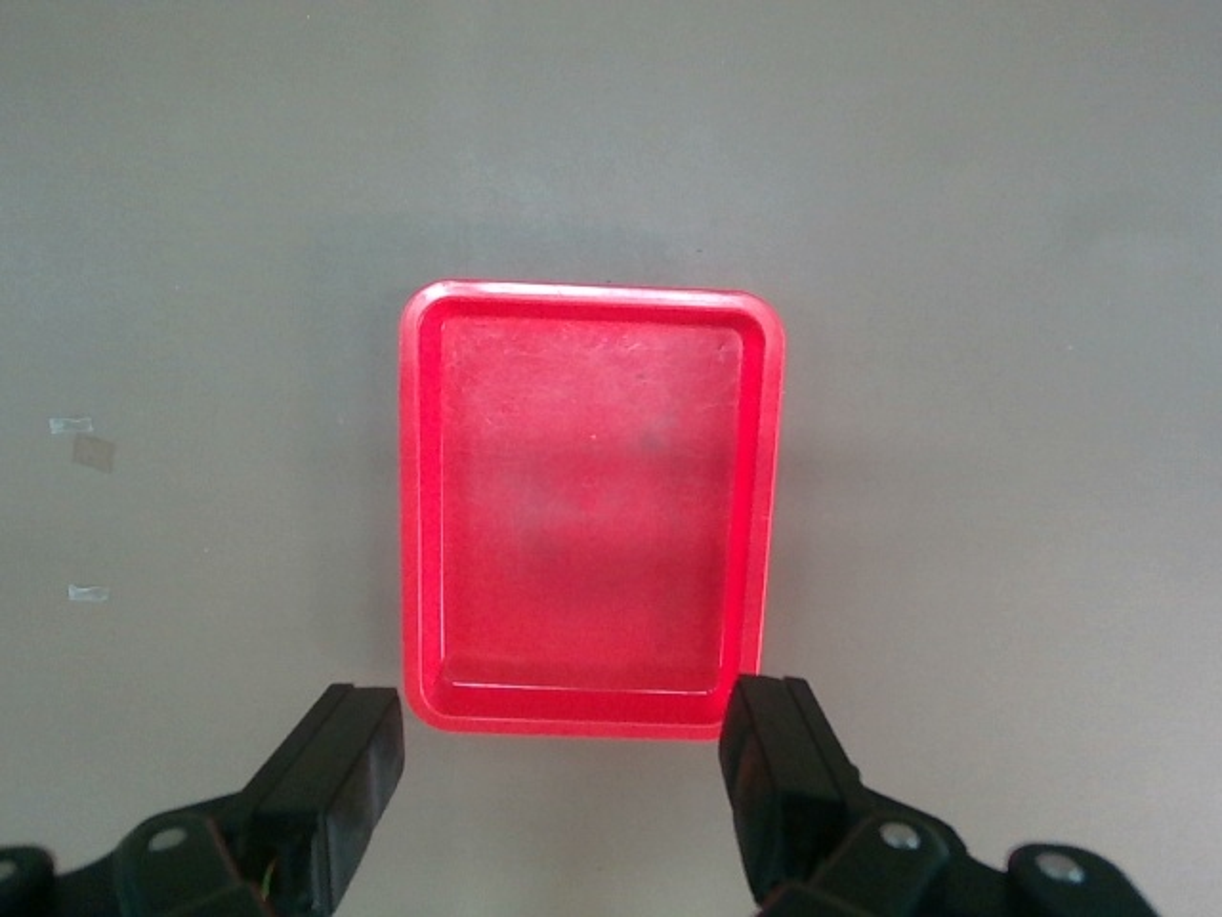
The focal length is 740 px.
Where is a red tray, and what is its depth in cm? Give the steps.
Position in the image: (587, 434)
Edges: (579, 735), (593, 288)
Size in pixels = √((593 − 579)² + (735 − 288)²) = 447 px
Actual size ≈ 32.9 cm
Distance from the camera = focal length × actual size / size in pixels = 740 × 32.9 / 447 = 54.5 cm
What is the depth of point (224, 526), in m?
0.558
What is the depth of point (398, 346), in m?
0.533
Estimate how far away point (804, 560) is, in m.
0.562
